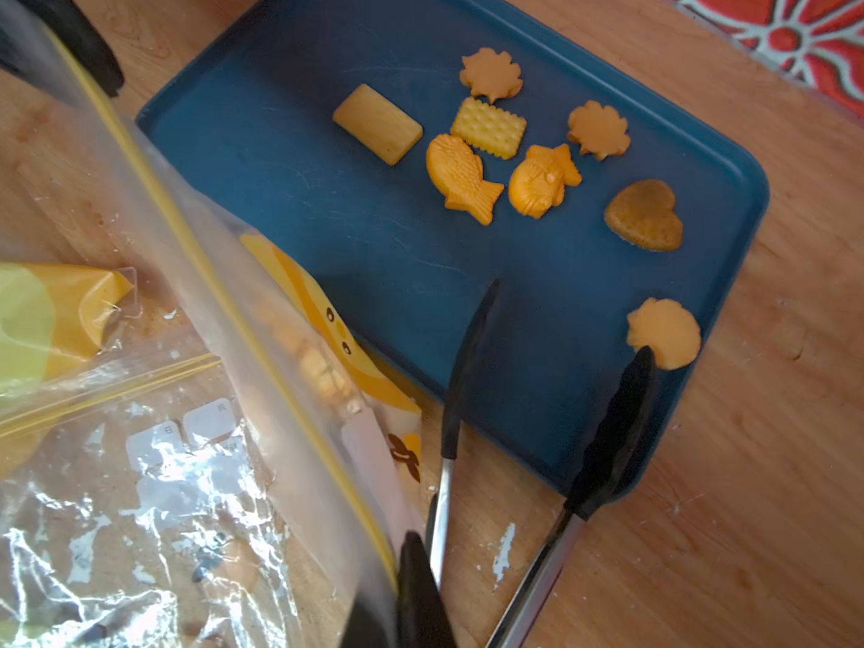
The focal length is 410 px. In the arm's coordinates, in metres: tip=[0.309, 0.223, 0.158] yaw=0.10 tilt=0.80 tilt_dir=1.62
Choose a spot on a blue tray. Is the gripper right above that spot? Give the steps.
Blue tray: pixel (332, 219)
Going straight down, the gripper lands at: (385, 510)
Gap right in the image ≈ -0.039 m
Gap up in the image ≈ 0.167 m
Image right, in the arm's axes = (cos(yaw), sin(yaw)) = (cos(0.10), sin(0.10)) = (0.995, 0.100)
Image up, in the arm's axes = (-sin(yaw), cos(yaw)) = (-0.100, 0.995)
Move = gap right × image right + gap up × image up = -0.039 × (0.995, 0.100) + 0.167 × (-0.100, 0.995) = (-0.056, 0.162) m
New position = tip + move = (0.309, 0.223) + (-0.056, 0.162) = (0.253, 0.385) m
Distance to move = √((-0.056)² + 0.162²) = 0.171 m
Lined up (within 0.02 m)? 0.171 ≥ 0.02, so no
